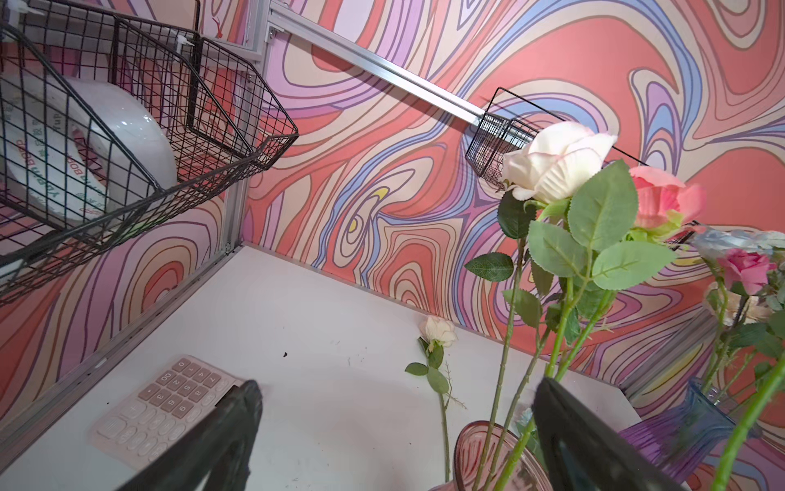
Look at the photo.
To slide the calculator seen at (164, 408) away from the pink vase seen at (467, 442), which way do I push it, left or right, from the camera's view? left
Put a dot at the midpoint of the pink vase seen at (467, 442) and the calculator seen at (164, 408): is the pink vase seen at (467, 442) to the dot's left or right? right
